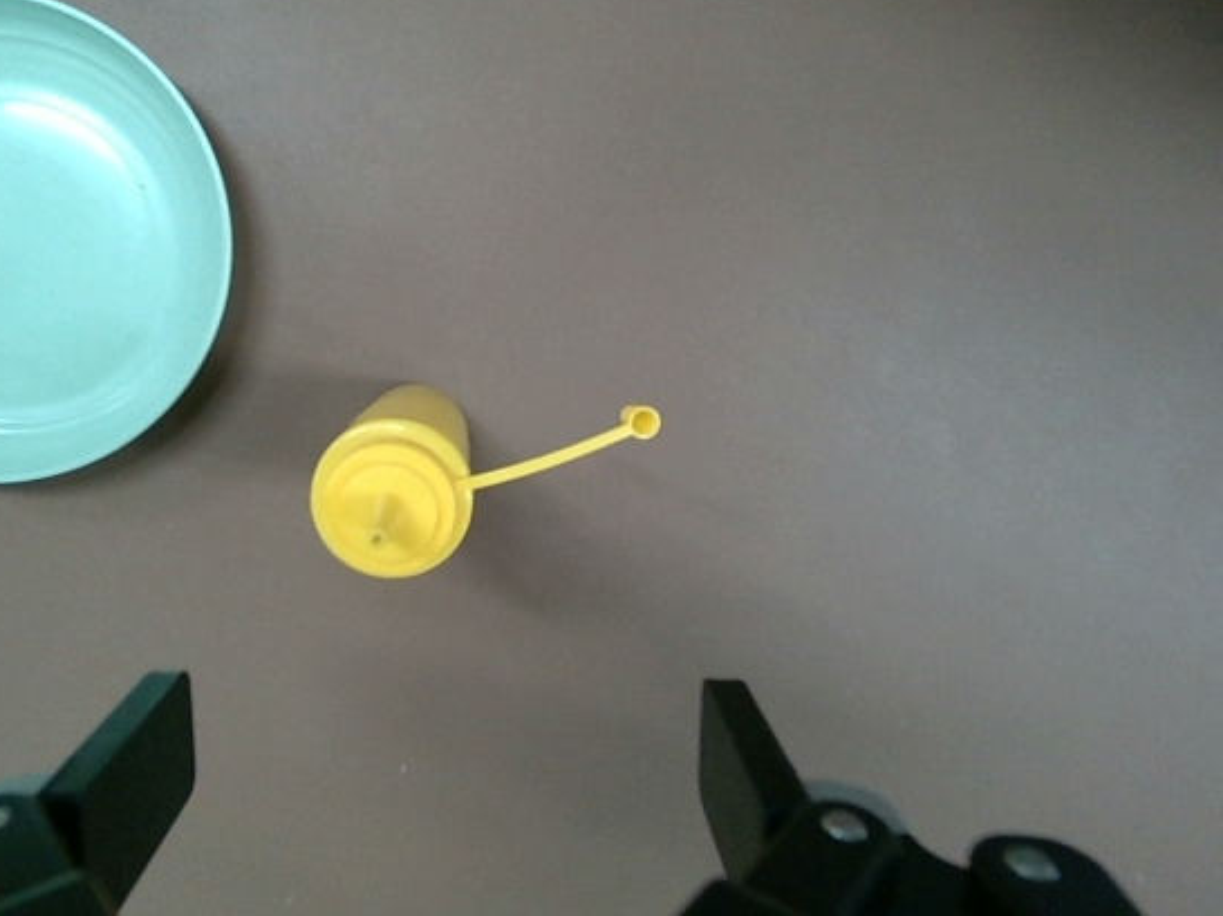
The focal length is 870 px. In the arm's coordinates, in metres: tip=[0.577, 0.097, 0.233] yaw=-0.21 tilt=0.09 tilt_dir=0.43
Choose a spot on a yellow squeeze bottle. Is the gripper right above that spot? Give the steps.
Yellow squeeze bottle: pixel (395, 484)
Going straight down, the gripper lands at: (449, 565)
Error right in the picture: about -0.014 m
Error up in the picture: about 0.028 m
Picture right, in the arm's axes = (cos(yaw), sin(yaw)) = (cos(-0.21), sin(-0.21)) = (0.978, -0.208)
Picture up, in the arm's axes = (-sin(yaw), cos(yaw)) = (0.208, 0.978)
Move = error right * picture right + error up * picture up = -0.014 * (0.978, -0.208) + 0.028 * (0.208, 0.978) = (-0.008, 0.030) m
Goal = tip + move = (0.577, 0.097) + (-0.008, 0.030) = (0.569, 0.127) m
Distance to move = sqrt((-0.008)^2 + 0.030^2) = 0.031 m
Lined up (within 0.02 m)? 0.031 >= 0.02, so no
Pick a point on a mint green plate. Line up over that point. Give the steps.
Mint green plate: pixel (10, 231)
Going straight down, the gripper lands at: (449, 565)
Error right in the picture: about -0.184 m
Error up in the picture: about 0.114 m
Picture right, in the arm's axes = (cos(yaw), sin(yaw)) = (cos(-0.21), sin(-0.21)) = (0.978, -0.208)
Picture up, in the arm's axes = (-sin(yaw), cos(yaw)) = (0.208, 0.978)
Move = error right * picture right + error up * picture up = -0.184 * (0.978, -0.208) + 0.114 * (0.208, 0.978) = (-0.156, 0.150) m
Goal = tip + move = (0.577, 0.097) + (-0.156, 0.150) = (0.421, 0.247) m
Distance to move = sqrt((-0.156)^2 + 0.150^2) = 0.216 m
Lined up already (within 0.02 m)? 0.216 >= 0.02, so no
